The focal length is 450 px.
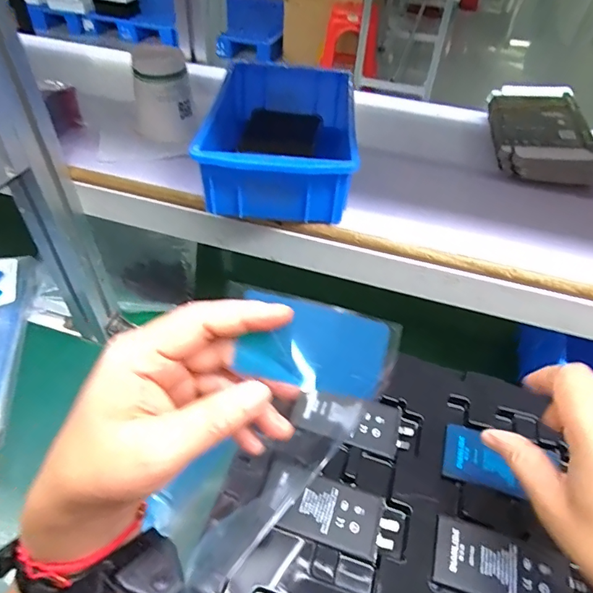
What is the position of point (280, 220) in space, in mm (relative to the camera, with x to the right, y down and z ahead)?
(-14, -67, 400)

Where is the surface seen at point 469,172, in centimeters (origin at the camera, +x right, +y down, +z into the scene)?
(19.4, -13.9, 50.9)

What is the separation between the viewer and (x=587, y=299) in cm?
36.4

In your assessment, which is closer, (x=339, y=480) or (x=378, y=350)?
(x=378, y=350)

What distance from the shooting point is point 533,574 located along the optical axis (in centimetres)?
29.1

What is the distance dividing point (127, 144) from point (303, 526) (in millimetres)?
408

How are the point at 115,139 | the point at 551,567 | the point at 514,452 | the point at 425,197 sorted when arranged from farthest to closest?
1. the point at 425,197
2. the point at 115,139
3. the point at 551,567
4. the point at 514,452

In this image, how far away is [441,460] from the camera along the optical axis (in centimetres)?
34.2

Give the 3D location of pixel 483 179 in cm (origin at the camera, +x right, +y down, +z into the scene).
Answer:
(20.8, -13.0, 50.4)

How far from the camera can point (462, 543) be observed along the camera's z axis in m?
0.304

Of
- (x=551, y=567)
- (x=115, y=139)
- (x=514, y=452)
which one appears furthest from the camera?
(x=115, y=139)

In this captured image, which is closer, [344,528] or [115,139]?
[344,528]

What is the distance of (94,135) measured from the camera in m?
0.465

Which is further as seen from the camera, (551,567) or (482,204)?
(482,204)

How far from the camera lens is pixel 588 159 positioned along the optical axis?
41.7 cm

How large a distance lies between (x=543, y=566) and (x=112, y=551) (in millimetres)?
270

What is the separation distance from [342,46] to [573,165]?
2.543 m

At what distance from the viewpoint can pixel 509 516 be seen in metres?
0.315

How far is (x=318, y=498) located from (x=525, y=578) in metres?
0.140

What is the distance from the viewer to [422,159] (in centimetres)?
52.5

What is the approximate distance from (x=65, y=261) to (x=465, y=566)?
46.8 centimetres

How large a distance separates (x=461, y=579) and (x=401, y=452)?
0.288 feet

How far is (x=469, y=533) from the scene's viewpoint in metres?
0.308
